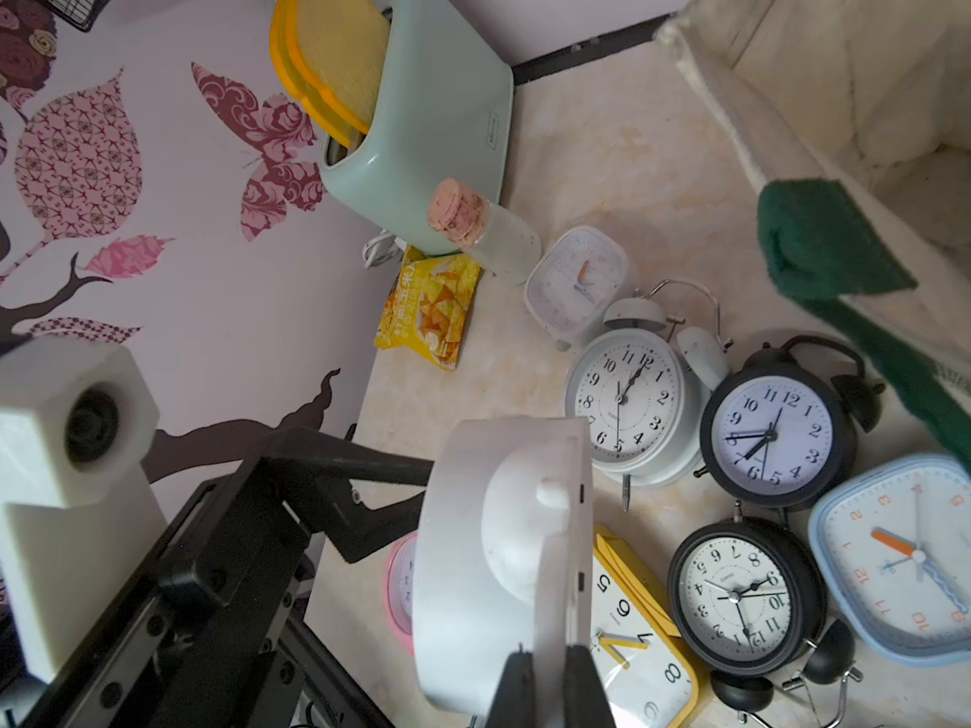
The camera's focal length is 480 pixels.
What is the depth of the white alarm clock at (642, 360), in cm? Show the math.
True size ≈ 12.6 cm
Endpoints: (610, 307), (699, 457)
Size in the image = √((699 − 610)² + (457 − 307)²) = 174 px
Depth = focal length × true size ÷ size in the image = 480 × 12.6 ÷ 174 = 34.8 cm
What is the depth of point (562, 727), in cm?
7.7
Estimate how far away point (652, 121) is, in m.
0.453
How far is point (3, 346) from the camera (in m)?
0.115
